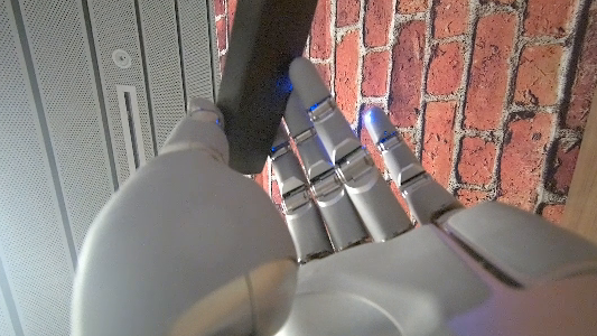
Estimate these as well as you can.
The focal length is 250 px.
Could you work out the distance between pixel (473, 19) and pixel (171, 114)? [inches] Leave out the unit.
54.4

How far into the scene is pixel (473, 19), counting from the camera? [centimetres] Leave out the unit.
44.5

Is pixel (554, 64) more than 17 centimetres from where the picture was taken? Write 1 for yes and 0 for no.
1

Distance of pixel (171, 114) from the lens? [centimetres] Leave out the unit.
140.5

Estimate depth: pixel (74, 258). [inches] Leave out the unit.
43.4

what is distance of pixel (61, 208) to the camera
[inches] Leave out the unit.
41.6

